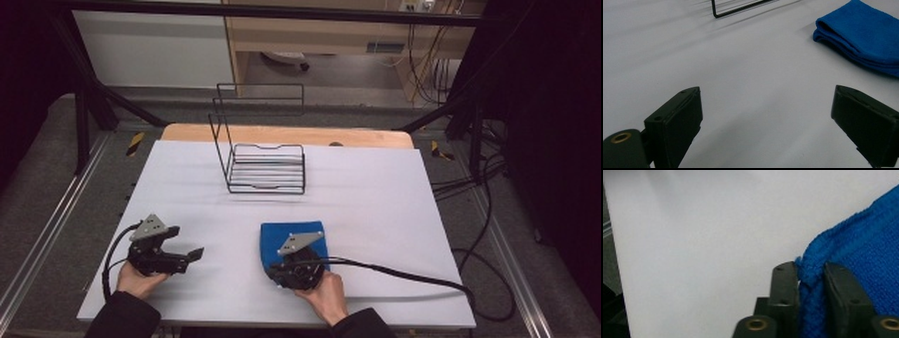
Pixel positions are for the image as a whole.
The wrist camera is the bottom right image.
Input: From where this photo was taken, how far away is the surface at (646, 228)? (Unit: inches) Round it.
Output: ~8 in
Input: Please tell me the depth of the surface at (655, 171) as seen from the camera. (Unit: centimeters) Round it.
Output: ~23 cm
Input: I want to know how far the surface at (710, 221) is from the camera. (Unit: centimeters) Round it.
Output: ~18 cm
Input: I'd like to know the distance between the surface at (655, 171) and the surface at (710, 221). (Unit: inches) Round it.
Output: ~3 in
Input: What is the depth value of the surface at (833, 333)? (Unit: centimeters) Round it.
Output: ~8 cm
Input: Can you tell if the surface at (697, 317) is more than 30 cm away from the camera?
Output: no
